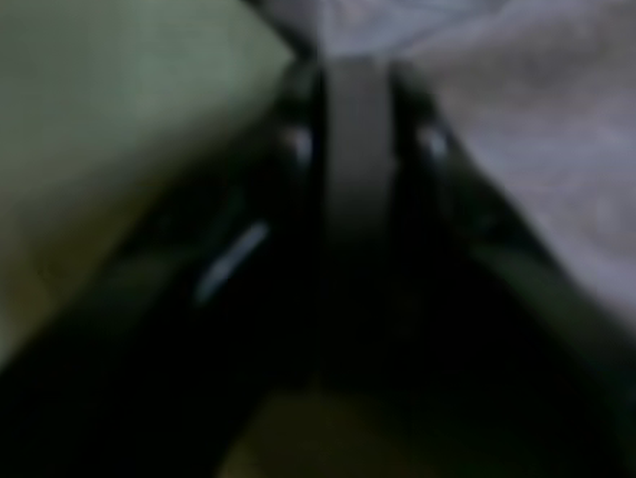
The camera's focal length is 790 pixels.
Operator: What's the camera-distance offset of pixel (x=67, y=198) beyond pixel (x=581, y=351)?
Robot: 0.114 meters.
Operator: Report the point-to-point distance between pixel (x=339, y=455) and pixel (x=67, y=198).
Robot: 0.086 meters.
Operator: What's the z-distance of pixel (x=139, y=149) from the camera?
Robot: 0.188 meters.
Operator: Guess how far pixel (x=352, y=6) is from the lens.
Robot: 0.188 meters.
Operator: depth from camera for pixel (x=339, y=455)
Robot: 0.183 meters.
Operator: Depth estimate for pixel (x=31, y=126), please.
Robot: 0.185 meters.
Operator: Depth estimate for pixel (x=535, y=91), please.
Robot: 0.192 meters.
